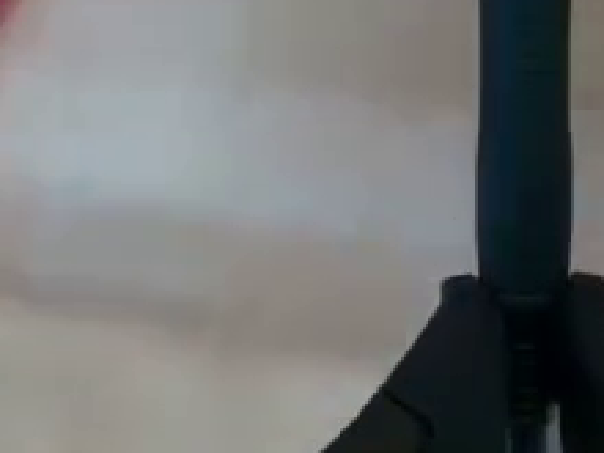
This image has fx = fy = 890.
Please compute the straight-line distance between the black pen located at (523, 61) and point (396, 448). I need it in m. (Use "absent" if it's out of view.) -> 0.047 meters.
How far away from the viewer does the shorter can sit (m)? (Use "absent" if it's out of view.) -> absent
